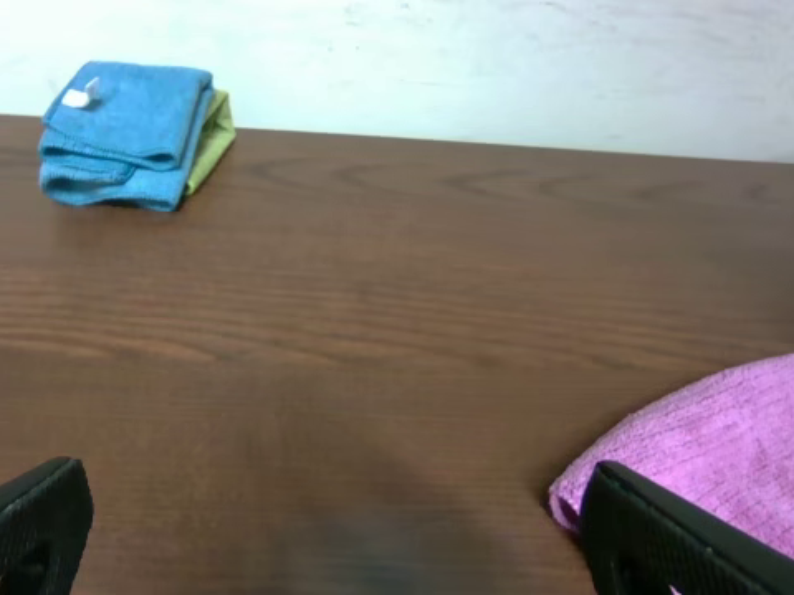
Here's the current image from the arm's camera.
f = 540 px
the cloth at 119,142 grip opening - 117 mm.
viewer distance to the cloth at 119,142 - 434 mm.
